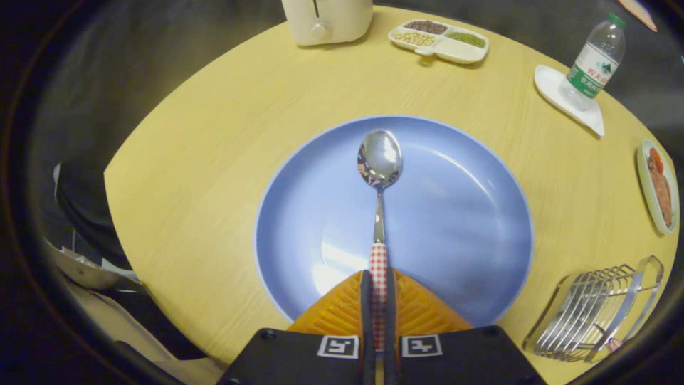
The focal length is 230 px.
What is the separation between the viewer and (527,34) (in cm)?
27.8

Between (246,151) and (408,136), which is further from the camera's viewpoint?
(246,151)

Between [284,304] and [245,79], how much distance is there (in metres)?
0.381

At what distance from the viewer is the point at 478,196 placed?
17.2 centimetres

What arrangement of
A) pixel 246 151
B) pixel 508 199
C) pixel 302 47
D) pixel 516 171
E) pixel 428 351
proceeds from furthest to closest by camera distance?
1. pixel 302 47
2. pixel 246 151
3. pixel 516 171
4. pixel 508 199
5. pixel 428 351

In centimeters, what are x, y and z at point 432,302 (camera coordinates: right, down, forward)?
(4.2, 6.3, 9.7)

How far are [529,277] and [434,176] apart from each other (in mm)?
141

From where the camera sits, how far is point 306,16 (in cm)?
25.6

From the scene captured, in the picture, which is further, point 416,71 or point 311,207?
point 416,71

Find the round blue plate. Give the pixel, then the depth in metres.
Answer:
(461, 216), 0.170 metres

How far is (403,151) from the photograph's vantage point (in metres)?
0.202

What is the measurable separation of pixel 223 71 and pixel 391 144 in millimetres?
413

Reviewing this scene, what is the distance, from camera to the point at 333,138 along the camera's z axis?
0.663 feet

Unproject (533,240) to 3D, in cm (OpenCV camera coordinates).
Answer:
(13.6, 4.4, 12.4)

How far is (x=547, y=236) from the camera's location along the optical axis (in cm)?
15.0

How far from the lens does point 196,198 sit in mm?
246

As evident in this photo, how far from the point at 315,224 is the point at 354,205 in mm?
37

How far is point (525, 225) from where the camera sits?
0.134 metres
